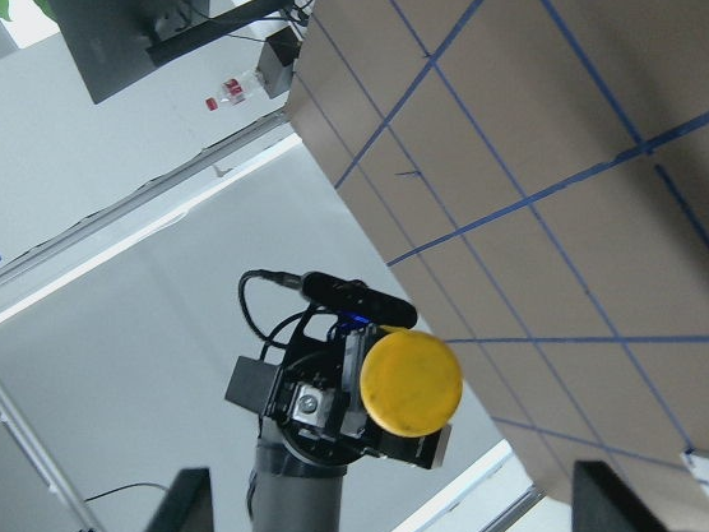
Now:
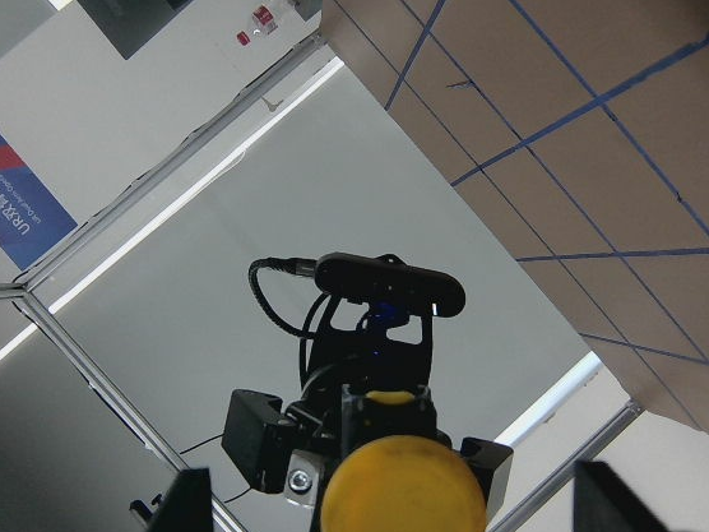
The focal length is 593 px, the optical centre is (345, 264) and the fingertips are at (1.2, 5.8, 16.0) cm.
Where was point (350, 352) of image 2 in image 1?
[323, 349]
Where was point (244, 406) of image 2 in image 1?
[253, 362]
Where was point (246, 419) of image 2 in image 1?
[257, 367]
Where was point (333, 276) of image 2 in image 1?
[317, 286]
